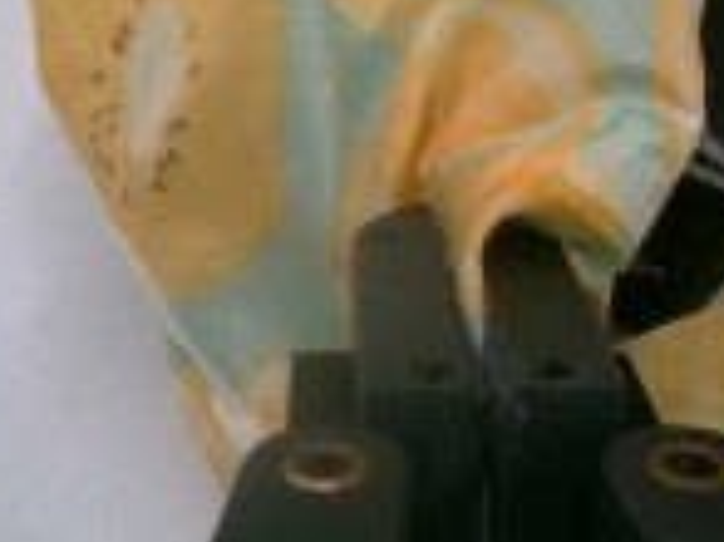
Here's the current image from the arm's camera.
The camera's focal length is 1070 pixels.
**Question:** For point (411,184) and point (184,421), which is farther from the camera? Tell me briefly.
**Answer:** I'd go with point (184,421).

**Question:** How far away from the viewer does point (406,307) sit? Tell me briefly.
**Answer:** 86mm, roughly.

**Question:** Say the depth of point (155,41). Tell me briefly.
**Answer:** Looks like 109mm.

**Question:** Please estimate how far point (184,421) lies from point (406,307). Tell me briefly.
**Answer:** 76mm or so.

**Question:** For this image, determine the depth of point (209,110). Tell me briefly.
**Answer:** Estimated at 106mm.

**Question:** Point (224,229) and point (411,184): distance? Tell me briefly.
**Answer:** My estimate is 20mm.

